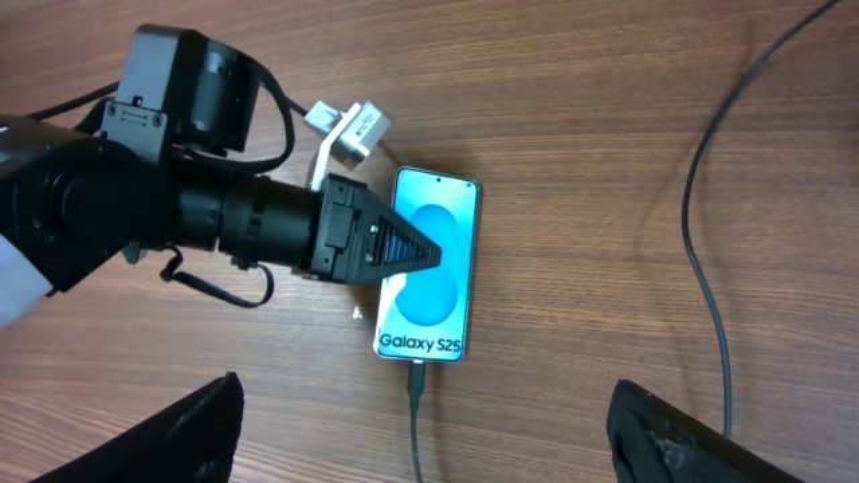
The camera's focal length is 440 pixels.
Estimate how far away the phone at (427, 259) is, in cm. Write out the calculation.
Actual size ≈ 14.5 cm
Edges: (418, 359), (436, 173)
Apparent size = sqrt((436 - 418)^2 + (359 - 173)^2) = 187 px
Depth = focal length * actual size / apparent size = 440 * 14.5 / 187 = 34.1 cm
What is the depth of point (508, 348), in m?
0.33
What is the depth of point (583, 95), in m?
0.35
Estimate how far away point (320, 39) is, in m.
0.45
